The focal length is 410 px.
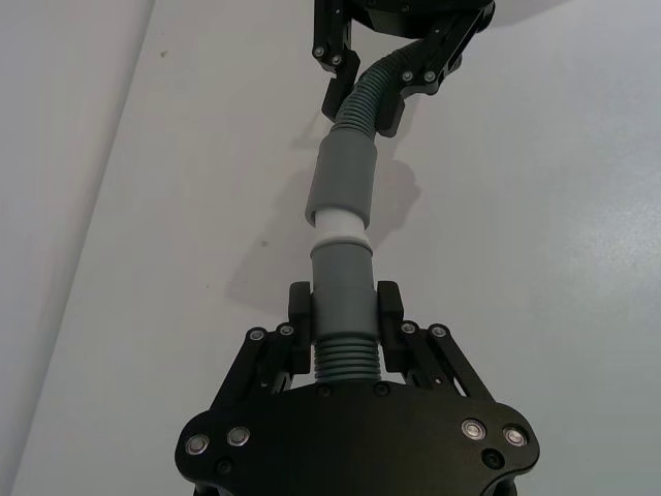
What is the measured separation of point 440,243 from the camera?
0.841ft

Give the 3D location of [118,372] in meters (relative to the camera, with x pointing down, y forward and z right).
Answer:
(0.073, 0.240, -0.126)

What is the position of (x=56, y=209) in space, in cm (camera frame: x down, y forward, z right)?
(-3.3, 32.6, -22.1)

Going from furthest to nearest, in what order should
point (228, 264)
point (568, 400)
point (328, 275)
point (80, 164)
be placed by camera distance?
point (80, 164), point (228, 264), point (568, 400), point (328, 275)

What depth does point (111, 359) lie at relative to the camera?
245mm

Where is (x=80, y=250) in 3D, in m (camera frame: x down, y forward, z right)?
(0.001, 0.297, -0.184)

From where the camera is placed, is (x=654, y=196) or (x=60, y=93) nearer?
(x=654, y=196)

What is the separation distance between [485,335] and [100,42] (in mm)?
472

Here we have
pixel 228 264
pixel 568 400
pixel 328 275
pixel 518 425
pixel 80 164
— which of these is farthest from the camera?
pixel 80 164

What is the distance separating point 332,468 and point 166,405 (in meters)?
0.171

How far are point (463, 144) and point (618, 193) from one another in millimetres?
104

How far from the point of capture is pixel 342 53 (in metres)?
0.183

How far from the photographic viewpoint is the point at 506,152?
0.946 ft

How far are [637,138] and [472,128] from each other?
0.109 metres

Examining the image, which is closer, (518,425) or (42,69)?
(518,425)

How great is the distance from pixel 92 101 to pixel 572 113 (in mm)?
427

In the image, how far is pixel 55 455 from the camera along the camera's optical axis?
219 millimetres

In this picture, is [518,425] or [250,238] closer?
[518,425]

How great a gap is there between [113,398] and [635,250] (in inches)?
12.41

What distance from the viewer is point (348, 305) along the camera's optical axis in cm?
14.4

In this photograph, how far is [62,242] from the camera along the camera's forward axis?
305 mm

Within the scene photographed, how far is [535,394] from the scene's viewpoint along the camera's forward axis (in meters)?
0.201

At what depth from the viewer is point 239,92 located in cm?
37.6
